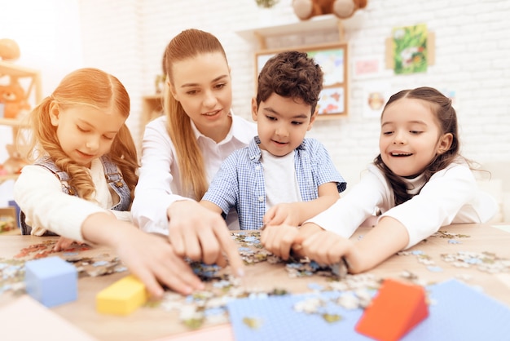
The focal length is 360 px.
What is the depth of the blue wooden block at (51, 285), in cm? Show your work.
Endpoints: (25, 281), (77, 281)
True size ~ 8.1 cm
Size in pixels = 77 - 25 = 52 px
Distance = focal length * true size / size in pixels = 360 * 8.1 / 52 = 56.1 cm
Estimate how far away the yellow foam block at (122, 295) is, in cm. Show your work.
Endpoints: (98, 312), (144, 284)
True size ~ 7.9 cm
Size in pixels = sqrt((144 - 98)**2 + (312 - 284)**2) = 54 px
Distance = focal length * true size / size in pixels = 360 * 7.9 / 54 = 52.7 cm
